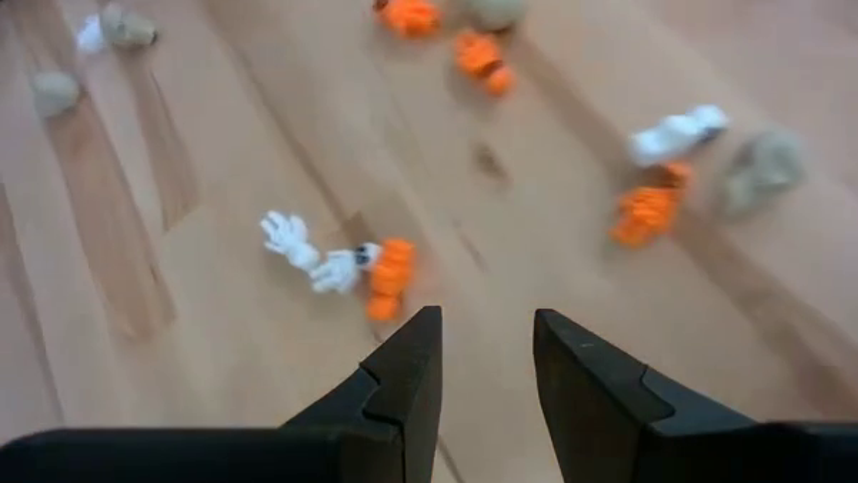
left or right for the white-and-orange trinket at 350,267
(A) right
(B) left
(B)
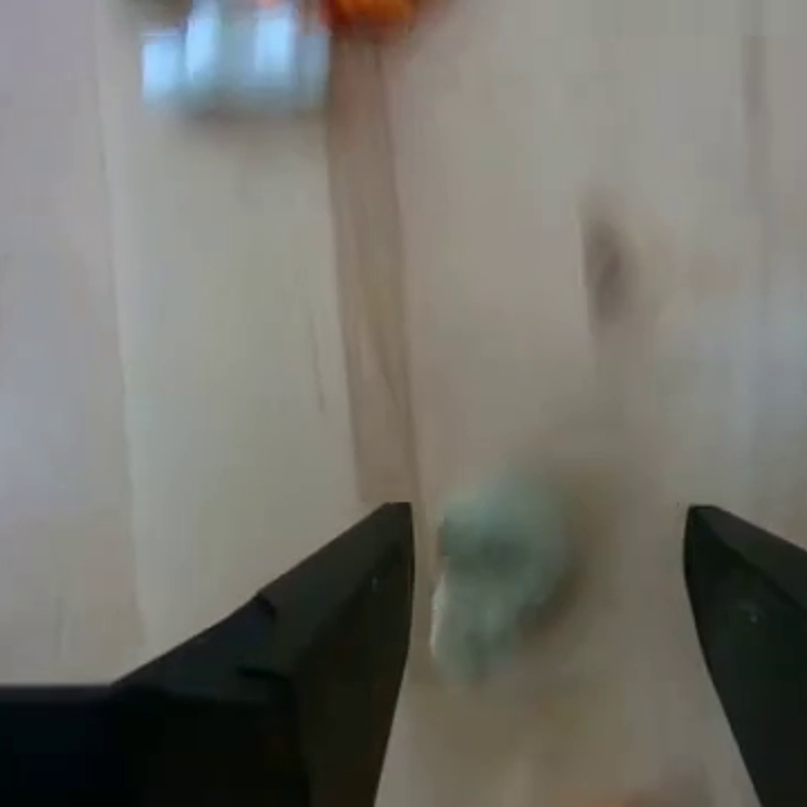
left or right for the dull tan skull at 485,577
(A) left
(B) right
(A)
